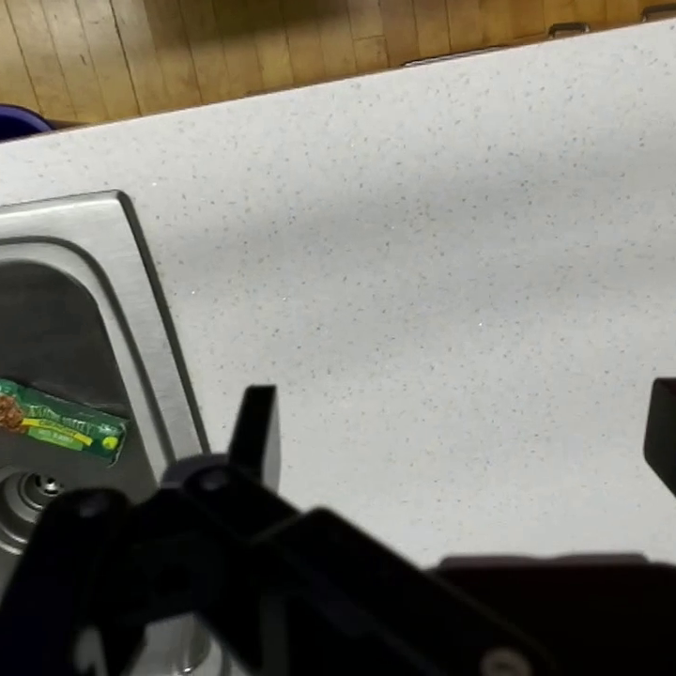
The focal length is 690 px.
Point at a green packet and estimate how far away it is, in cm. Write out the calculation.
Pixel: (24, 411)
Endpoints: (47, 442), (61, 399)
Span in pixels = √((61 − 47)² + (442 − 399)²) = 45 px
Physical span ≈ 4.3 cm
Depth = focal length × physical span ÷ span in pixels = 690 × 4.3 ÷ 45 = 65.9 cm
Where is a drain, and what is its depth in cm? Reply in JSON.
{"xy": [21, 491], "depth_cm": 74.8}
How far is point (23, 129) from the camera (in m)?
0.79
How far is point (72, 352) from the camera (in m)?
0.65
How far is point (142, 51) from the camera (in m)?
1.25
